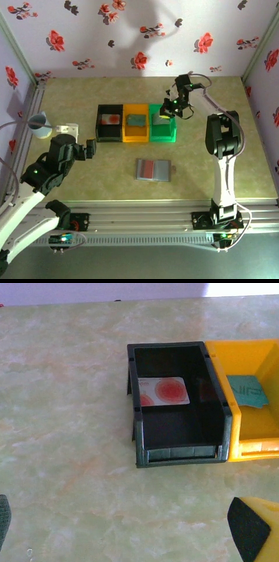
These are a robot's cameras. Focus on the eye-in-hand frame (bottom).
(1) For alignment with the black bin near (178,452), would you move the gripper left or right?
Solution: right
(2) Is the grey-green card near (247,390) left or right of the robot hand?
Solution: right
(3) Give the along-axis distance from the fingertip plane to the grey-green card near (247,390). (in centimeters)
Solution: 29.4 centimeters
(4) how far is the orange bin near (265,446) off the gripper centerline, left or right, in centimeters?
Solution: right 19.0 centimeters
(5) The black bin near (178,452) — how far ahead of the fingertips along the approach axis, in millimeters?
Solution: 174 millimeters
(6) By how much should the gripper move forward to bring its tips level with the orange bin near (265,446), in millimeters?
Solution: 179 millimeters
